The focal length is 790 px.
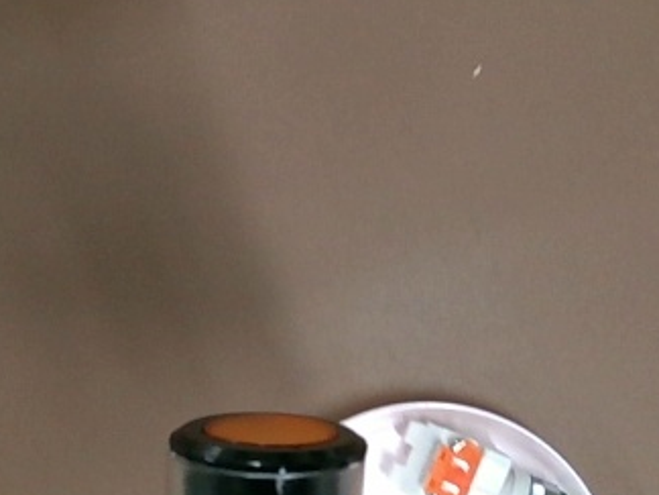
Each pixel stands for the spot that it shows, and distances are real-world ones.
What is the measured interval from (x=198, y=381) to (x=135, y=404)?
0.033 m

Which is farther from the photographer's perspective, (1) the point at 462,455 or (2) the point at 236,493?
(1) the point at 462,455

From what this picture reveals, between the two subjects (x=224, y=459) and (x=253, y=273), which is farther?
(x=253, y=273)

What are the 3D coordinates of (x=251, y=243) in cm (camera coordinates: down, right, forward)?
(-0.2, -3.9, 39.3)

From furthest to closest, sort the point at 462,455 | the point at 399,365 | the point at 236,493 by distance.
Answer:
the point at 399,365, the point at 462,455, the point at 236,493

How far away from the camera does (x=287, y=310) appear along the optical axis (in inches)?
15.39

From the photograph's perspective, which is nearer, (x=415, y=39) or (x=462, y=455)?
(x=462, y=455)

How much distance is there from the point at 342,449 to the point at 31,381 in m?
0.297

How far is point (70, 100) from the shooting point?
15.56 inches

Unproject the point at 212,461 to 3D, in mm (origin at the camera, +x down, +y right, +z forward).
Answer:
(34, -19, 122)

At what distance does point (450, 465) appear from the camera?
14.20 inches

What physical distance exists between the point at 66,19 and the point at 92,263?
4.85 inches

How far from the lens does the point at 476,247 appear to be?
0.398m

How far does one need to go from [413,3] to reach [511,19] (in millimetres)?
50

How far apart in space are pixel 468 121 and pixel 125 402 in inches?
8.73

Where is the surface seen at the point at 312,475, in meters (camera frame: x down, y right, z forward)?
(0.036, -0.003, 0.121)

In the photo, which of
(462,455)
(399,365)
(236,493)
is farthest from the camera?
(399,365)

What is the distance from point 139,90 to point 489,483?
255 millimetres

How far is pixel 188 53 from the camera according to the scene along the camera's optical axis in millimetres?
400

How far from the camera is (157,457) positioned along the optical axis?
1.253ft

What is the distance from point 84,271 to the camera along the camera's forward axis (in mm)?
388

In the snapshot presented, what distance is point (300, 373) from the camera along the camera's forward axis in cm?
38.9

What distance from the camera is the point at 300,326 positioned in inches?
15.37
